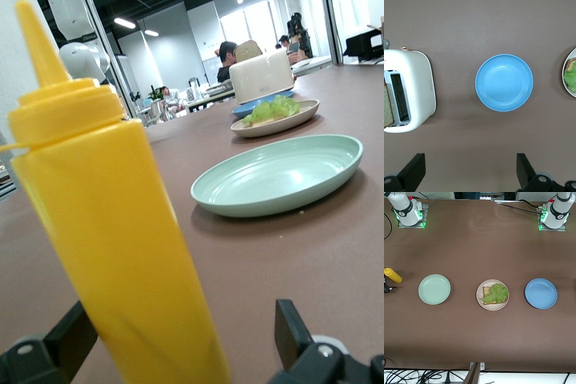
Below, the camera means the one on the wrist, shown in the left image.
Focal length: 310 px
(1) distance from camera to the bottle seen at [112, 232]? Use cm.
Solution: approx. 10.2 centimetres
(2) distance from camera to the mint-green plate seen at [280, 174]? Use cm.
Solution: approx. 37.1 centimetres
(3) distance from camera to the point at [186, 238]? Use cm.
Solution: approx. 31.5 centimetres
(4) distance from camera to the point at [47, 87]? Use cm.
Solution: approx. 9.3 centimetres
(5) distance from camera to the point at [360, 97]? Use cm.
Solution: approx. 65.8 centimetres
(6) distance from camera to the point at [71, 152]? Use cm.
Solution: approx. 9.2 centimetres
